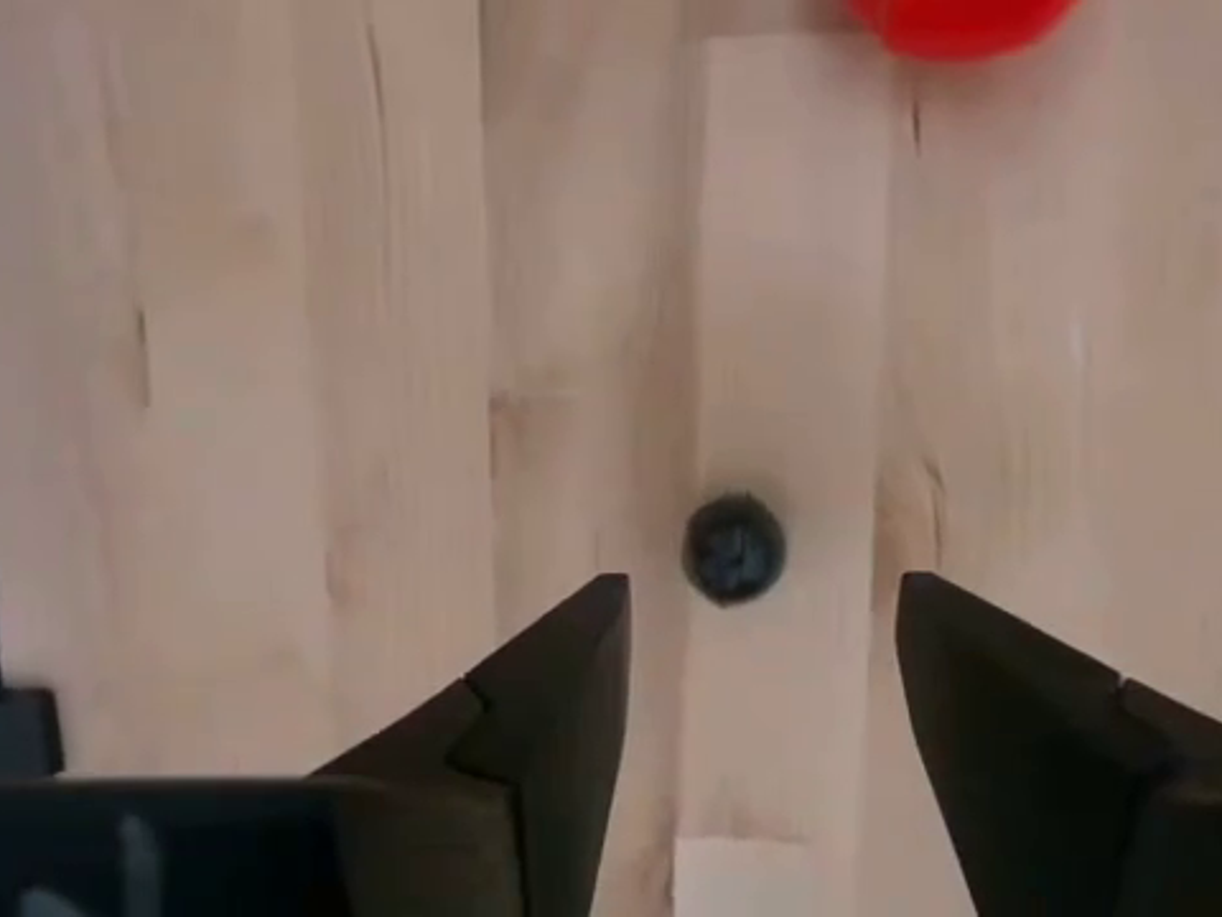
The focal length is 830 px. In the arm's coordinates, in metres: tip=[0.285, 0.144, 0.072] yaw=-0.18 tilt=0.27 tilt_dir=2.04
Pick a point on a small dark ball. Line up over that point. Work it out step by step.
Small dark ball: pixel (737, 533)
Spot straight below the gripper: (806, 502)
Error right in the picture ~ -0.014 m
Error up in the picture ~ -0.006 m
Picture right, in the arm's axes = (cos(yaw), sin(yaw)) = (cos(-0.18), sin(-0.18)) = (0.984, -0.179)
Picture up, in the arm's axes = (-sin(yaw), cos(yaw)) = (0.179, 0.984)
Move = error right * picture right + error up * picture up = -0.014 * (0.984, -0.179) + (-0.006) * (0.179, 0.984) = (-0.015, -0.003) m
Goal = tip + move = (0.285, 0.144) + (-0.015, -0.003) = (0.270, 0.141) m
Length of the move = sqrt((-0.015)**2 + (-0.003)**2) = 0.015 m
Lined up to begin with (within 0.02 m)? 0.015 < 0.02, so yes
